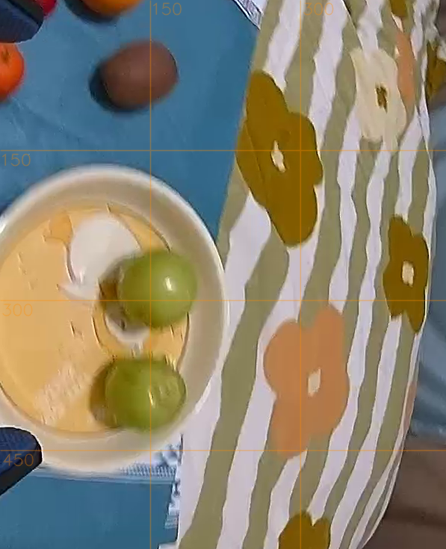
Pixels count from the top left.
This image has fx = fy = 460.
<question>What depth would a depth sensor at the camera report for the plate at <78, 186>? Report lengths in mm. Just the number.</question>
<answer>269</answer>
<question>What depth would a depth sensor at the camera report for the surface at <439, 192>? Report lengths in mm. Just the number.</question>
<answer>1529</answer>
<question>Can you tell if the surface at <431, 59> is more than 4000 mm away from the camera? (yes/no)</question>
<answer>No.</answer>
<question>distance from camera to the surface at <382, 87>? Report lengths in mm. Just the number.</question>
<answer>1050</answer>
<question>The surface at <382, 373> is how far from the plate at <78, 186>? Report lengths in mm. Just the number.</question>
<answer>925</answer>
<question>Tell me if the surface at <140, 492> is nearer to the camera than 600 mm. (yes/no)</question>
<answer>Yes.</answer>
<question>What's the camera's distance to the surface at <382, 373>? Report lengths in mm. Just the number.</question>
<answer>1015</answer>
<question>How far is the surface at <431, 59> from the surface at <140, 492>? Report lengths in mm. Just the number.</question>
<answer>1706</answer>
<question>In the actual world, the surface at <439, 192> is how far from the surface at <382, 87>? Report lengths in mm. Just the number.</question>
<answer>638</answer>
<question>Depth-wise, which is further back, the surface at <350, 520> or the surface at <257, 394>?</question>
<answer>surface at <350, 520></answer>
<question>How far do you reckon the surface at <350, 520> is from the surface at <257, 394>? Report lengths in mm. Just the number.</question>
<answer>540</answer>
